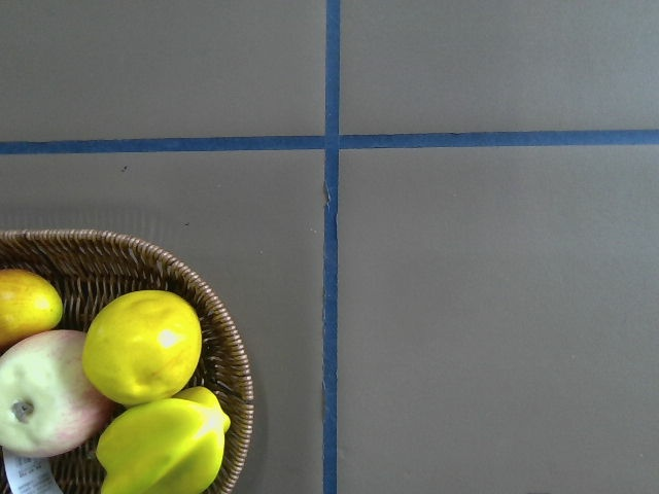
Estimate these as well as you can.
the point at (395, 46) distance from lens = 34.2 cm
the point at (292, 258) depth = 35.3 cm
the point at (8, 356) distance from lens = 30.2 cm
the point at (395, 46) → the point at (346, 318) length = 20.0 cm
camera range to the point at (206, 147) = 35.8 cm
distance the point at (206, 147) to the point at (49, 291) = 15.0 cm
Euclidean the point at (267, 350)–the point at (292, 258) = 7.2 cm
